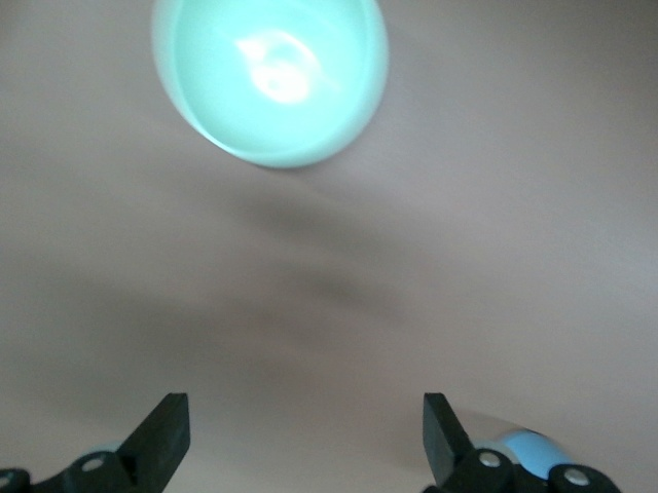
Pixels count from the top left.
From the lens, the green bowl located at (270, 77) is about 29.4 centimetres away.
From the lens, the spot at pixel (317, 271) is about 34.2 centimetres away.
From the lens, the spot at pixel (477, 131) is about 31.5 centimetres away.
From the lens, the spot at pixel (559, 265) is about 34.7 centimetres away.
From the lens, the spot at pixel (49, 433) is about 37.5 centimetres away.
